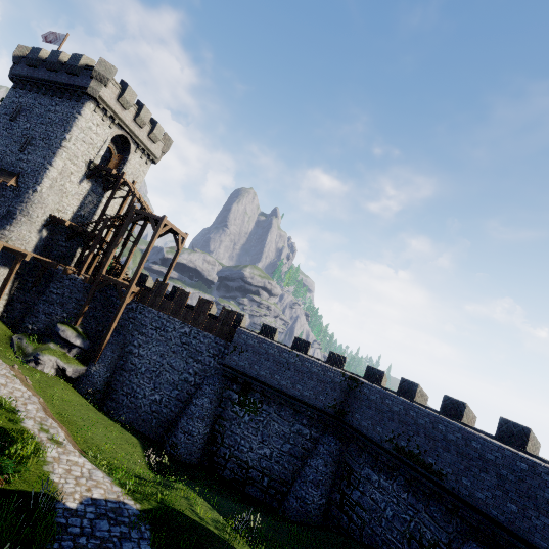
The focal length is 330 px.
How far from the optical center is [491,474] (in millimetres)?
13468

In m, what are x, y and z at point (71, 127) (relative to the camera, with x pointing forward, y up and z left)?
(26.19, 12.28, 17.02)

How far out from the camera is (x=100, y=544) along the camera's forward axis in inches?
363

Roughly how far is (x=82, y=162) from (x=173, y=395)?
21.4m

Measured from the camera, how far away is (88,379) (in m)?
22.8

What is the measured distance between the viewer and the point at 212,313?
92.8 ft

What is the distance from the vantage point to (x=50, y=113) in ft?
88.7

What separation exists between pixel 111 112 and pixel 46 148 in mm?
6417

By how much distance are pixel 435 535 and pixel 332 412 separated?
7.09 metres

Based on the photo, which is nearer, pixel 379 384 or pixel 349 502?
pixel 349 502

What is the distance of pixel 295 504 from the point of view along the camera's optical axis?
724 inches

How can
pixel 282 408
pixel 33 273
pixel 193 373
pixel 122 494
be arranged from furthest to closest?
pixel 33 273, pixel 193 373, pixel 282 408, pixel 122 494

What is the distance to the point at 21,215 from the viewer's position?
24778 mm

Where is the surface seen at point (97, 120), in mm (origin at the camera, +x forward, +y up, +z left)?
(27846, 13655, 15695)

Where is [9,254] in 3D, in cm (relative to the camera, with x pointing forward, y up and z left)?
(2407, 156, 2026)

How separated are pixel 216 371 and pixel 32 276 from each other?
1719cm

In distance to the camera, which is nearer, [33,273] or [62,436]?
[62,436]

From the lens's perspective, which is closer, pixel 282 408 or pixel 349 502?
pixel 349 502

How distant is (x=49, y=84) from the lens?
27.4 metres

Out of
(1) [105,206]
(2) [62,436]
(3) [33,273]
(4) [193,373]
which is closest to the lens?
(2) [62,436]

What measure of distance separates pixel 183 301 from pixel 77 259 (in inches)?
465

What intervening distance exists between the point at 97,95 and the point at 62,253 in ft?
46.0

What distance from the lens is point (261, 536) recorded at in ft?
42.3
